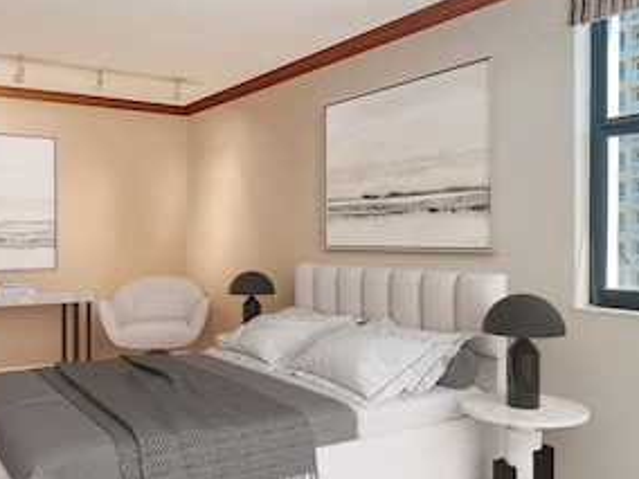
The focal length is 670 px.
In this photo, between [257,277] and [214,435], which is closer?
[214,435]

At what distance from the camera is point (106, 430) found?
2504mm

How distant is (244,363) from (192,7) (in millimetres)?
2039

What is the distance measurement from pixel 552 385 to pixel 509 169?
3.55ft

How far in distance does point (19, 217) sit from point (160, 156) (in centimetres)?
145

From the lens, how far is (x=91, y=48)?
4525 millimetres

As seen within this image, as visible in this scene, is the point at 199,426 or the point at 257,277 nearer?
the point at 199,426

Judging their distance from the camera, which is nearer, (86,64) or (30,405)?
(30,405)

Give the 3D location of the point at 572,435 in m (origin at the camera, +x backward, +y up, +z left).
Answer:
(-3.17, -0.92, -1.18)

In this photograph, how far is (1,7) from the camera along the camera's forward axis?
3.70 m

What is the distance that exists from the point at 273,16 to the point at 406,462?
101 inches

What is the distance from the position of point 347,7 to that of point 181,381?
225cm

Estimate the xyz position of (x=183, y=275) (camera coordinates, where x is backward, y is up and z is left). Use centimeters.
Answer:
(-666, -36, 138)

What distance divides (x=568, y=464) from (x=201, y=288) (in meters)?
3.88

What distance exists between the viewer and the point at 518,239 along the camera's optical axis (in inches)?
133

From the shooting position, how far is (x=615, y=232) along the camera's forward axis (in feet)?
10.3

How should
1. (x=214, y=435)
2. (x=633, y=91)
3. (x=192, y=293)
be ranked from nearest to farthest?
(x=214, y=435) < (x=633, y=91) < (x=192, y=293)

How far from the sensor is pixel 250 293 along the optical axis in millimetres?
4925

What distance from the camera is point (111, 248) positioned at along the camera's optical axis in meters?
6.25

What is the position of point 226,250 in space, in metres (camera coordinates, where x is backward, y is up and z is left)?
(-5.94, -0.10, 0.84)

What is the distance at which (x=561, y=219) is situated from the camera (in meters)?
3.19

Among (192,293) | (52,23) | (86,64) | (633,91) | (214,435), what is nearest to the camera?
(214,435)

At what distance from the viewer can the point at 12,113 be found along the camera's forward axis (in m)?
5.72
